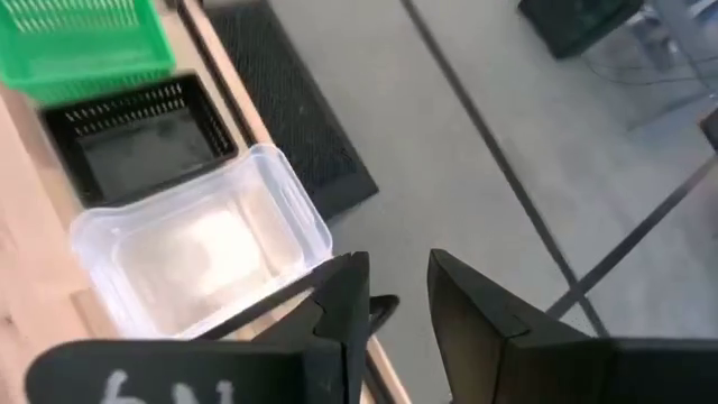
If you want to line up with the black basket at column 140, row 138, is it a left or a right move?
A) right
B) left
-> B
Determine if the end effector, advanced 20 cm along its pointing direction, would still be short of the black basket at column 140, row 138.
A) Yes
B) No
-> A
